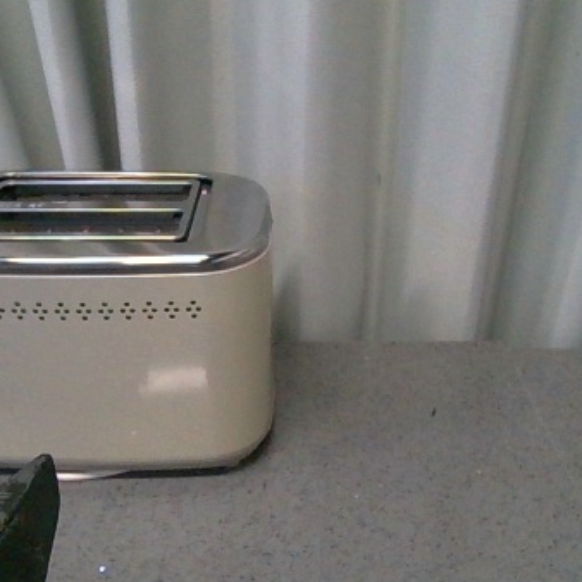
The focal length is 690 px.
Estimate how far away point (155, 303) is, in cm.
41.6
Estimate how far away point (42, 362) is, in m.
0.439
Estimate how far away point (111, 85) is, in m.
0.585
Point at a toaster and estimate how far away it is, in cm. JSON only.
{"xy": [86, 310], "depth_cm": 41.8}
